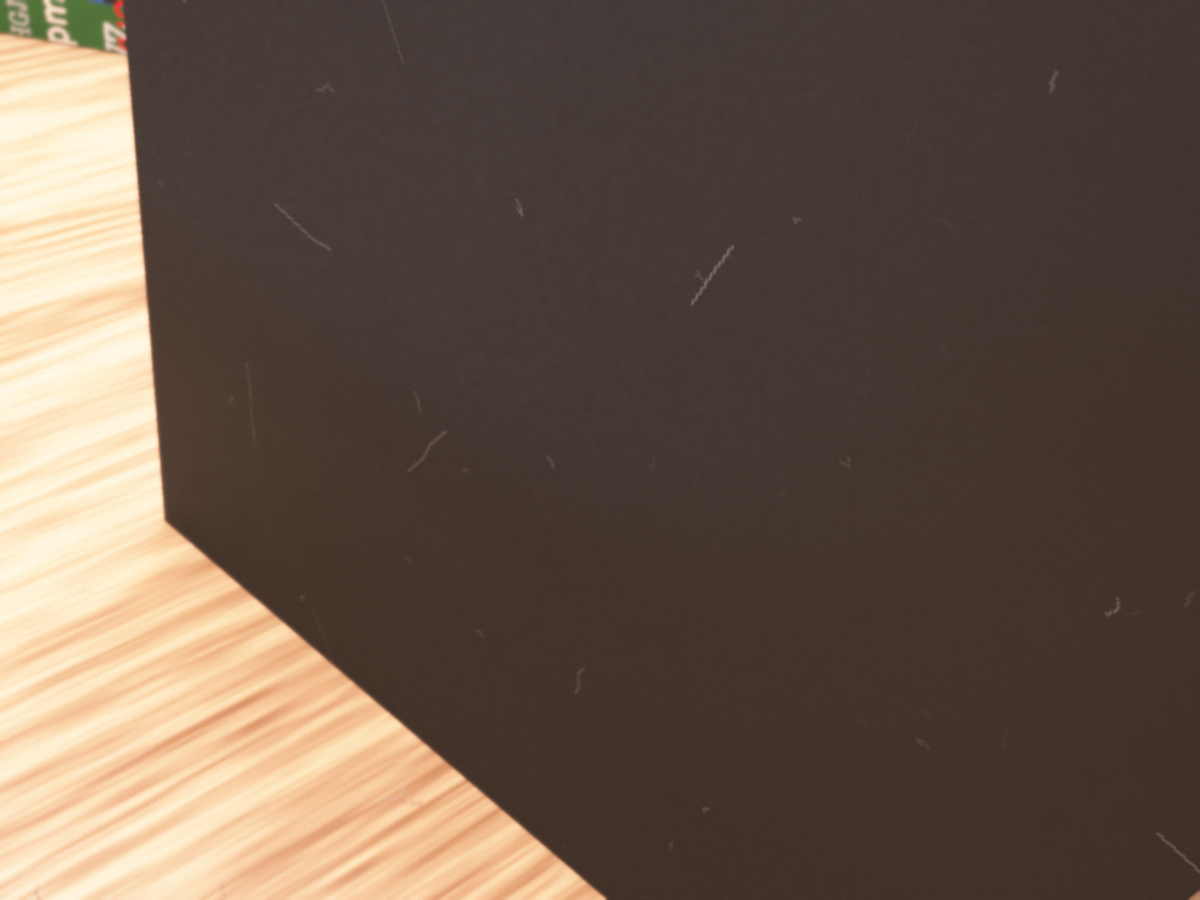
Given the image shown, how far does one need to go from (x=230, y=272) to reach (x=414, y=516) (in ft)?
0.18

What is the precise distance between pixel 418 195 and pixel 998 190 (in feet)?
0.29

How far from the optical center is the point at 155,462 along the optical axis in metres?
0.31

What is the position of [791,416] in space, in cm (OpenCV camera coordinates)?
(2.4, -0.4, 16.4)

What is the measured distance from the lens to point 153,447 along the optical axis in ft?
1.04

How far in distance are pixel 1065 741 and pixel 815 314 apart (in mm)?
62

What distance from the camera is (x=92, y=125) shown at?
396 mm

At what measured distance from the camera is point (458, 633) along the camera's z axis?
24.4cm

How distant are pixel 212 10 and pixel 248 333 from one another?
0.06m

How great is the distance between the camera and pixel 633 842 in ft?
0.80

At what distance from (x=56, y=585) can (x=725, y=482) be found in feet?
0.57

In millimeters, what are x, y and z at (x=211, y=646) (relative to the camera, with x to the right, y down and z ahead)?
(-84, 42, 282)

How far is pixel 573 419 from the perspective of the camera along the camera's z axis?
191mm

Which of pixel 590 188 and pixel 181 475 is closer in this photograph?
pixel 590 188

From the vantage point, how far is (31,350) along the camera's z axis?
1.083ft

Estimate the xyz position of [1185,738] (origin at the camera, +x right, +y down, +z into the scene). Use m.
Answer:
(0.068, 0.033, 0.151)

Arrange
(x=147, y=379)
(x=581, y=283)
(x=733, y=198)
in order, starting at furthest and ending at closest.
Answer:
(x=147, y=379), (x=581, y=283), (x=733, y=198)

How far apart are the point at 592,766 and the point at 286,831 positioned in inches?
2.59

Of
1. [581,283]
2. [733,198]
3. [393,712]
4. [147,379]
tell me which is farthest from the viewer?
[147,379]

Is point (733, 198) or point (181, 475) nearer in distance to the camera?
point (733, 198)

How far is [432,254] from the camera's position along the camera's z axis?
0.19m

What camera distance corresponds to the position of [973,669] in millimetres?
166
